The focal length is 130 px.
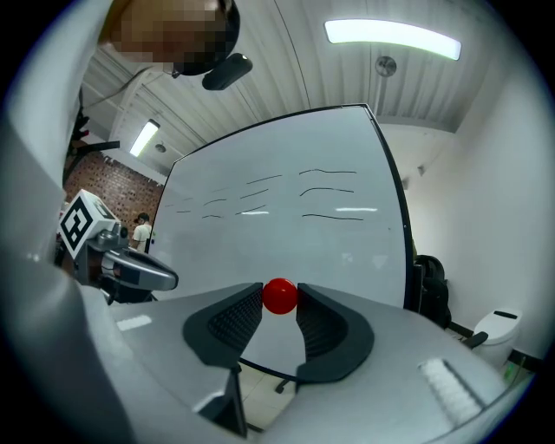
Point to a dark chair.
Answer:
[431,282]

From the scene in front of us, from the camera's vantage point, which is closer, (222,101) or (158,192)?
(222,101)

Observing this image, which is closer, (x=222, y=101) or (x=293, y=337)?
(x=293, y=337)

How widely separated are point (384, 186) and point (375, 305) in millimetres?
291

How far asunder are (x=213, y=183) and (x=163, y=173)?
106.57 inches

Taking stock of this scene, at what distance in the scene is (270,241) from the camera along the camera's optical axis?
305 millimetres

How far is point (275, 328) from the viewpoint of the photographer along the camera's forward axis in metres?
0.236

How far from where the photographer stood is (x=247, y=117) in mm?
1279

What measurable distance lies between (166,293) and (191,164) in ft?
1.964

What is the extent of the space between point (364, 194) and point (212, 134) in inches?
77.03

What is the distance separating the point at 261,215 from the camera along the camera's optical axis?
33.2 centimetres

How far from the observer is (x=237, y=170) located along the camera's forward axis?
0.411 metres

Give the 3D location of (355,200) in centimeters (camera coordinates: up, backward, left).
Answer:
(4.1, -26.3, -16.7)

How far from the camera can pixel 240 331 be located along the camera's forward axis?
7.2 cm

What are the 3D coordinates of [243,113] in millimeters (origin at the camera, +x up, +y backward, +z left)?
(1203, -1217, 405)

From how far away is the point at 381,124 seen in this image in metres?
1.037

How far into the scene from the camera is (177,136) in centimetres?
138.9

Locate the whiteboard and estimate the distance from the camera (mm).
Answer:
(286, 230), 299 mm

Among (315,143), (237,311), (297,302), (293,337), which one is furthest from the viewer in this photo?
(315,143)

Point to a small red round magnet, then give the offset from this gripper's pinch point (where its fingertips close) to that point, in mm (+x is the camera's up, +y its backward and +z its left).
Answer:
(279, 296), offset (-11, 7, -7)
